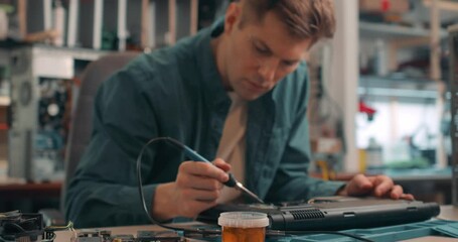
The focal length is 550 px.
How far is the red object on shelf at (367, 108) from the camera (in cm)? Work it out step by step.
Edge pixels: (358, 102), (374, 113)
Real size ~ 11.0 cm
Size in the image = sqrt((374 - 358)**2 + (113 - 102)**2) = 19 px
Depth = focal length * real size / size in the image = 550 * 11.0 / 19 = 318.4 cm
